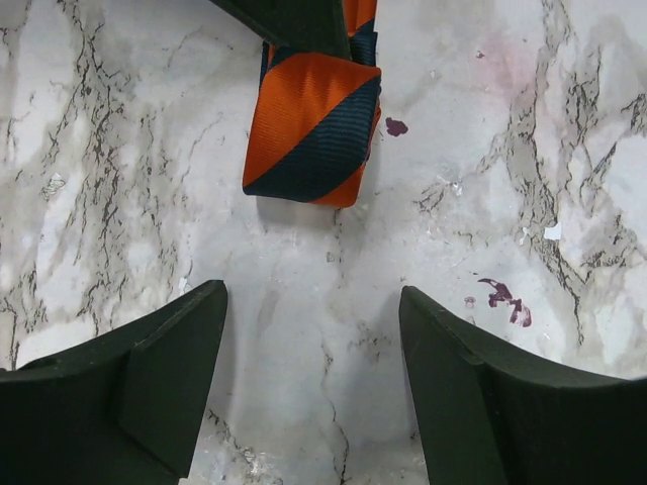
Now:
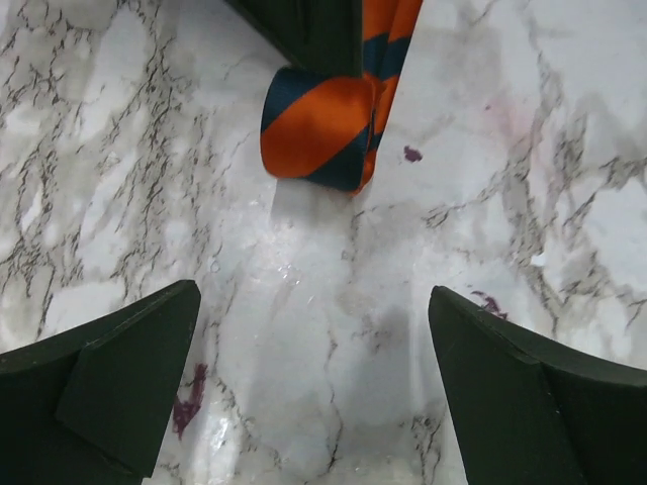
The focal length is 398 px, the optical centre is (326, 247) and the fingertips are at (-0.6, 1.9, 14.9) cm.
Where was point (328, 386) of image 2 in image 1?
[328, 404]
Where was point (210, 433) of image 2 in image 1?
[209, 470]
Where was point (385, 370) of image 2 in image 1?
[388, 379]
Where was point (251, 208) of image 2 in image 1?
[218, 217]
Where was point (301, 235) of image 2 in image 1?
[279, 241]
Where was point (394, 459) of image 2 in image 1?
[408, 473]
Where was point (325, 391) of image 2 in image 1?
[325, 410]
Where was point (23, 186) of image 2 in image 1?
out of view
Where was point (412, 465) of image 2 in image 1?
[426, 479]
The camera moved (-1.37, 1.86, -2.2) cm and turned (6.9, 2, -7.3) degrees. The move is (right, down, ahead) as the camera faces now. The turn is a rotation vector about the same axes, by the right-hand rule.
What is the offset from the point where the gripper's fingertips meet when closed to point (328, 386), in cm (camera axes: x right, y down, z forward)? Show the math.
Match in image 1: (328, 404)
Lens distortion: small
With the camera's turn undone = (328, 404) rotated by (-6.9, -2, 7.3) degrees = (290, 461)
Disparity in y = 461 − 386 = 75 px
Pixels from centre = 461 − 247 = 214 px
Depth = (focal length × move down − pixels from centre × move ahead) ÷ disparity = (398 × 1.86 − 214 × (-2.2)) ÷ 75 = (740.28 − (-470.8)) ÷ 75 = 1211.08 ÷ 75 = 16.1 cm
Right of the camera = (x − centre x) × depth ÷ focal length = (328 − 326) × 16.1 ÷ 398 = 0.1 cm
Down from the camera = (y − centre y) × depth ÷ focal length = (386 − 247) × 16.1 ÷ 398 = 5.6 cm
Offset = (right, down, depth) − fingertips = (0.1, 5.6, 16.1) − (-0.6, 1.9, 14.9) = (0.7, 3.7, 1.2) cm
Would the fingertips close on that exact spot? no
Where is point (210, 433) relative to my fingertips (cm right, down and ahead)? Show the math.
Match in image 1: (209, 470)
Lens distortion: small
With the camera's turn undone = (209, 470) rotated by (-6.9, -2, 7.3) degrees = (151, 521)
Disparity in y = 521 − 433 = 88 px
Pixels from centre = 521 − 247 = 274 px
Depth = (focal length × move down − pixels from centre × move ahead) ÷ disparity = (398 × 1.86 − 274 × (-2.2)) ÷ 88 = (740.28 − (-602.8)) ÷ 88 = 1343.08 ÷ 88 = 15.3 cm
Right of the camera = (x − centre x) × depth ÷ focal length = (210 − 326) × 15.3 ÷ 398 = -4.5 cm
Down from the camera = (y − centre y) × depth ÷ focal length = (433 − 247) × 15.3 ÷ 398 = 7.2 cm
Offset = (right, down, depth) − fingertips = (-4.5, 7.2, 15.3) − (-0.6, 1.9, 14.9) = (-3.9, 5.3, 0.4) cm
Would the fingertips close on that exact spot? no
